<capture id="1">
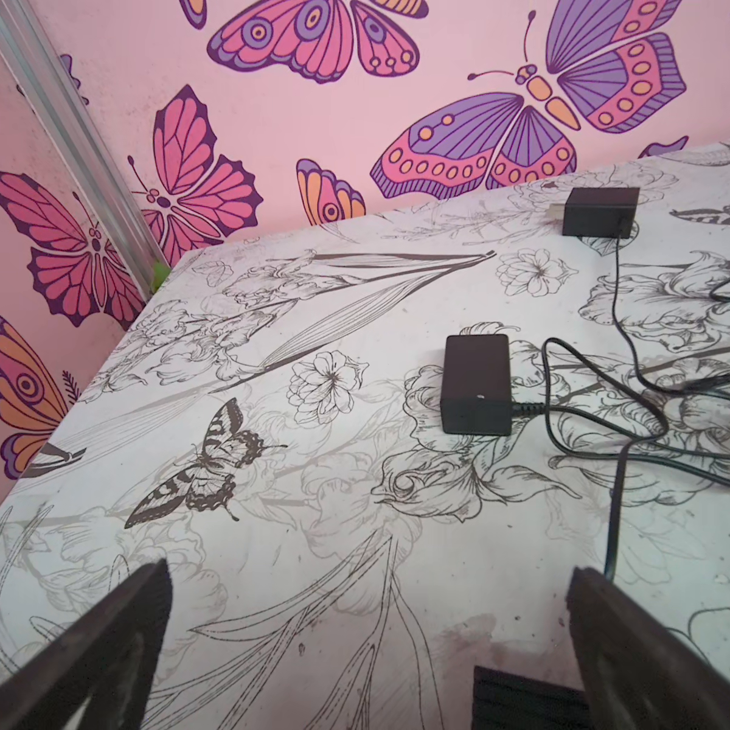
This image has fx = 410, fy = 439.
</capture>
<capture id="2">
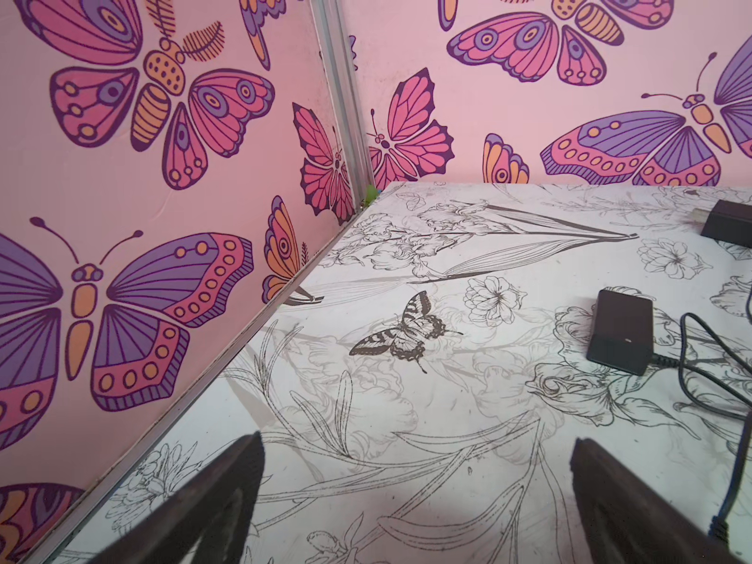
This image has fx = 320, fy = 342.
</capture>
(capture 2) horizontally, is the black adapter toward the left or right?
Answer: right
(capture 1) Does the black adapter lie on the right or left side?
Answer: right
